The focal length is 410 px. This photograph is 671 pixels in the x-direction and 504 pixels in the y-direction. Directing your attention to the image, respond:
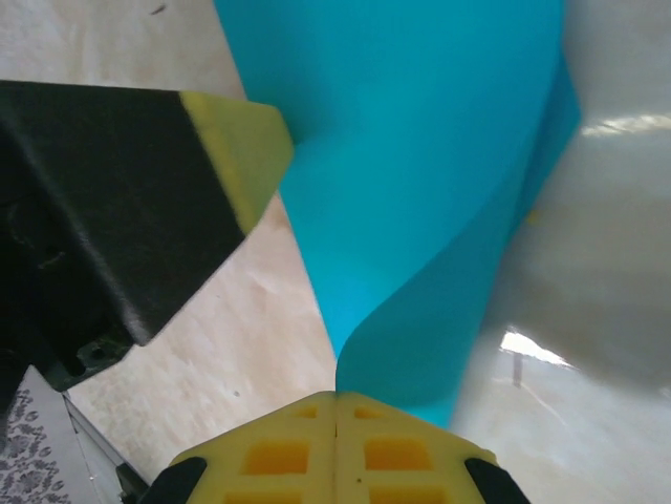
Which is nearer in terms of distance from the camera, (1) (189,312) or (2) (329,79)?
(2) (329,79)

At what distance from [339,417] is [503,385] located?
0.175ft

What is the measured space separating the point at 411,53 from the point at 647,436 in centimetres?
10.1

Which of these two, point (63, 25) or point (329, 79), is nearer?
point (329, 79)

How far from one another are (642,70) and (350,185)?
72mm

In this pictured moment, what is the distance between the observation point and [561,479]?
0.340ft

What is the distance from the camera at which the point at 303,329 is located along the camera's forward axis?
0.157 metres

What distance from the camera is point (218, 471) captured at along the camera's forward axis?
0.196 ft

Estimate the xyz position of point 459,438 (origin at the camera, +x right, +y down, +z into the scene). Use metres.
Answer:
(0.021, 0.031, 0.069)

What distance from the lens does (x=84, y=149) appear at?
0.073 metres

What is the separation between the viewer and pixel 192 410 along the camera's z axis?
0.258m

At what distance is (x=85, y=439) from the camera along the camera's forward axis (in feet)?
1.768

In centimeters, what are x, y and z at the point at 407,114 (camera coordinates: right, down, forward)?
(1.8, -3.6, 10.4)

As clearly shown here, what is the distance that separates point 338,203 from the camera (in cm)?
12.8

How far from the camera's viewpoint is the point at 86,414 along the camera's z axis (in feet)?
1.597

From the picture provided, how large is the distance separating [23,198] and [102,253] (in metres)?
0.016

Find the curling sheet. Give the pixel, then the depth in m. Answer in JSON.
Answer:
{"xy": [419, 158], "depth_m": 0.105}

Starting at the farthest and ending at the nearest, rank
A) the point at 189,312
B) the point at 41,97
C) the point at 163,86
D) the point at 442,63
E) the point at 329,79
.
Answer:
the point at 189,312 > the point at 163,86 > the point at 329,79 > the point at 442,63 > the point at 41,97
